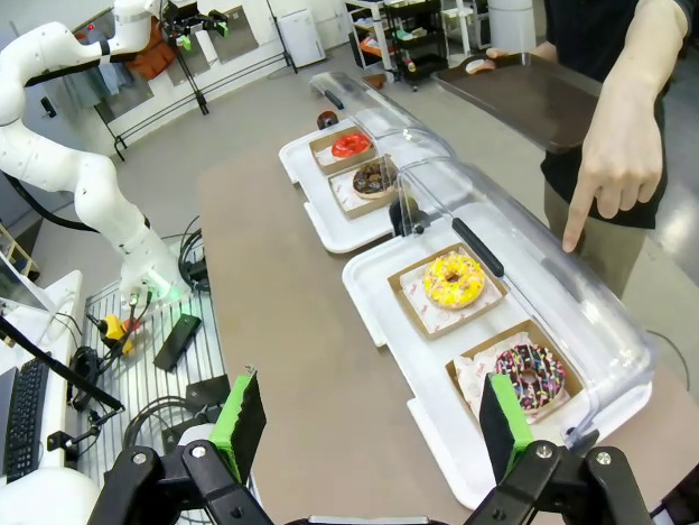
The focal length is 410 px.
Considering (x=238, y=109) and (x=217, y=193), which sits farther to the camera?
(x=238, y=109)

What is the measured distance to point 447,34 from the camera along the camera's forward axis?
3.01 metres

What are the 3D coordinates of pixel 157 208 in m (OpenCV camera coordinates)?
(-1.402, -0.403, 2.733)

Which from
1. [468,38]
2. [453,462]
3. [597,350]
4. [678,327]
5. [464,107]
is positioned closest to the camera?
[597,350]

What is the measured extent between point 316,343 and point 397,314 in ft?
0.45

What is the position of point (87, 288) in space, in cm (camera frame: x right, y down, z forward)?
(-181.6, 17.1, 241.8)

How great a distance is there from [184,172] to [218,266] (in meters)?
2.48

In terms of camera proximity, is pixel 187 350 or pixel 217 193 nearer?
pixel 187 350

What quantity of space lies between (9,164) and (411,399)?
89.9cm

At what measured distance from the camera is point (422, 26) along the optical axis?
2956mm

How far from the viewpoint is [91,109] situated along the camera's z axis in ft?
10.86

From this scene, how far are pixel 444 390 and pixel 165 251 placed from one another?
808 millimetres

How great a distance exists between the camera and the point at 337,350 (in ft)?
2.04

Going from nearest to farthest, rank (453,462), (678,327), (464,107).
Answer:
(453,462)
(678,327)
(464,107)

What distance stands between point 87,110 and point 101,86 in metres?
0.37

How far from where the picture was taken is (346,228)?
78.0 cm

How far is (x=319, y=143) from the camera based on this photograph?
99.5 centimetres

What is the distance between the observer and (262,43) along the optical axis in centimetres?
373.5

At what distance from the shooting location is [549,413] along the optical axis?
1.457ft

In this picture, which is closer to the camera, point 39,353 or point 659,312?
point 39,353

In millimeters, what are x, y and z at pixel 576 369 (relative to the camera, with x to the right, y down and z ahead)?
(211, 98, 328)

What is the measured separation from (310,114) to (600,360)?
9.852ft

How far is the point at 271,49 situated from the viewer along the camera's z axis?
3823 millimetres
